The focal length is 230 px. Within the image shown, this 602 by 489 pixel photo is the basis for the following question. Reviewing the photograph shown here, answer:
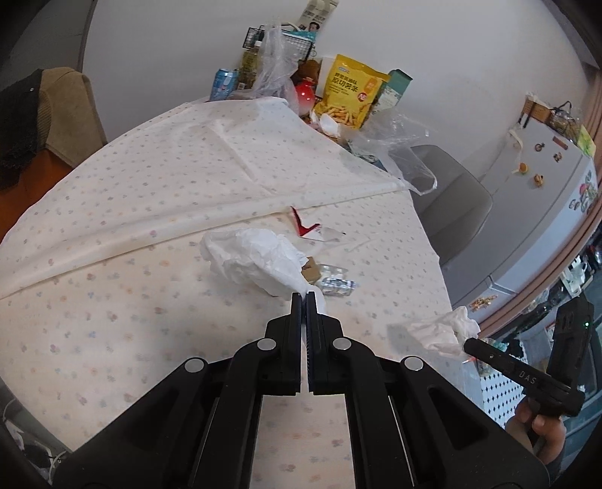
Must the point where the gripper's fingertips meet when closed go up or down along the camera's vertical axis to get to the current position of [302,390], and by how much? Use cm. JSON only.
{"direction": "down", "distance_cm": 9.8}

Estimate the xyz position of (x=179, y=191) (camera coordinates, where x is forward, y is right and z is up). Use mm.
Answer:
(278, -164, 67)

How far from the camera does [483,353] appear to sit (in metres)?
0.165

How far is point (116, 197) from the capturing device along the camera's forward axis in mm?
227

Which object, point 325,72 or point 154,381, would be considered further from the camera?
point 325,72

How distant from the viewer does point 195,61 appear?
76.6cm

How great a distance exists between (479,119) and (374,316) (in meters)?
1.239

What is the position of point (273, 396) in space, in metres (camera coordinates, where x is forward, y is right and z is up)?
(0.163, -0.023, -0.132)

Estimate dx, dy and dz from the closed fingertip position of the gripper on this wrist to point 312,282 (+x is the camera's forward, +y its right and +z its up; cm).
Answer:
(10.2, 1.2, -0.7)

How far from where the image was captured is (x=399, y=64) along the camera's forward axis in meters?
0.733

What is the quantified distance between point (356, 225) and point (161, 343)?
32.7cm

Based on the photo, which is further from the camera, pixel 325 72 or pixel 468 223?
pixel 325 72

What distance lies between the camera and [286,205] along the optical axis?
31.2 centimetres

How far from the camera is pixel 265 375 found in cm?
6.8

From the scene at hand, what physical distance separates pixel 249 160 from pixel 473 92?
117.0cm

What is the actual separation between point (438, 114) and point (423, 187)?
66.0 centimetres

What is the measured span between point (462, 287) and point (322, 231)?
3.730 feet

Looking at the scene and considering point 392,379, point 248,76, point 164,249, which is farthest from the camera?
point 248,76

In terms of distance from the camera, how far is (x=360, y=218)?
0.401 meters

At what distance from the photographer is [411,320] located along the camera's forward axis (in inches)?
10.96

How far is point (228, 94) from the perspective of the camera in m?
0.561

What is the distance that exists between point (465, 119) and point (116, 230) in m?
1.364

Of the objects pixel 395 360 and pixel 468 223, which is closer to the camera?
pixel 395 360

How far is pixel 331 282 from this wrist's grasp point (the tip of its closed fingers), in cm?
11.9

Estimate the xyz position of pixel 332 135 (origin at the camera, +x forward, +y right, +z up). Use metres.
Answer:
(0.685, 0.100, 0.339)

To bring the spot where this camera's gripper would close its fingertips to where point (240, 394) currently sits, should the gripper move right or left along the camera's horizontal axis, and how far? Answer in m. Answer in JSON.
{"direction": "left", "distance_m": 0.017}

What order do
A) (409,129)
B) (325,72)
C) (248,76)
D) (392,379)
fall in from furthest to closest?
(325,72) > (248,76) > (409,129) > (392,379)
